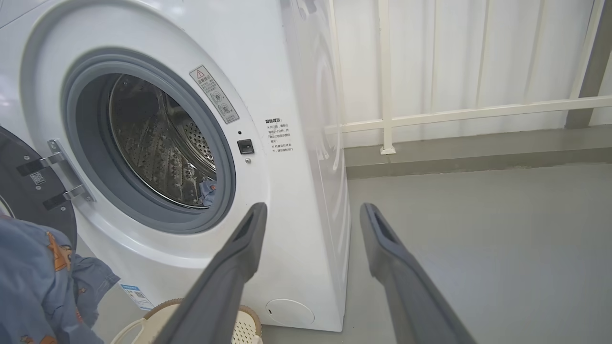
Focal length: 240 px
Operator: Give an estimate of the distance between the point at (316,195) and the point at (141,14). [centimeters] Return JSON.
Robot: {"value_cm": 32.5}
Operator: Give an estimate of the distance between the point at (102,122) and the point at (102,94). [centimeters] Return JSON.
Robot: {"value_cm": 6.3}
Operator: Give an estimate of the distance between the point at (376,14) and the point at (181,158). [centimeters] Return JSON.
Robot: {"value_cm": 90.1}
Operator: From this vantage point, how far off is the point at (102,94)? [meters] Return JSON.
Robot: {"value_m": 0.405}
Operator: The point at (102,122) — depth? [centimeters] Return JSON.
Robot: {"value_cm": 44.1}
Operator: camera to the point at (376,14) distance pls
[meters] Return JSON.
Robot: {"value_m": 0.916}
